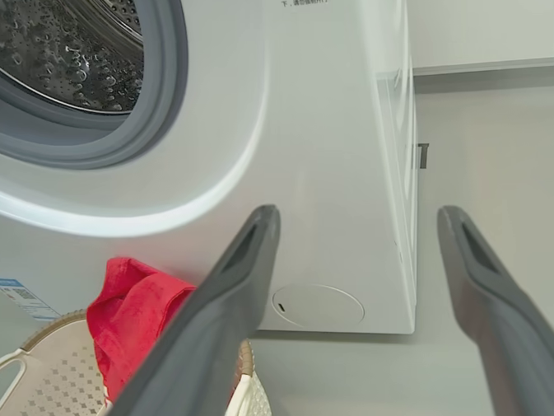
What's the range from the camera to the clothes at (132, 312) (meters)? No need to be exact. Roughly 0.47 m.
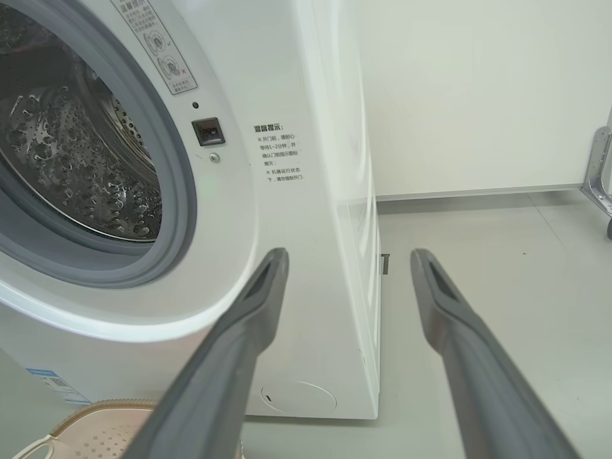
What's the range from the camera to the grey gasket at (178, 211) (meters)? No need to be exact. Roughly 0.32 m.
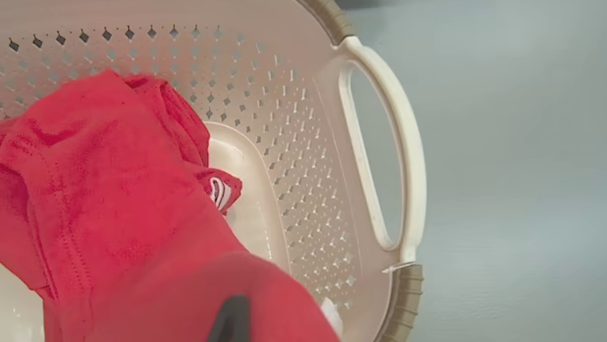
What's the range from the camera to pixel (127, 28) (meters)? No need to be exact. Roughly 0.26 m.
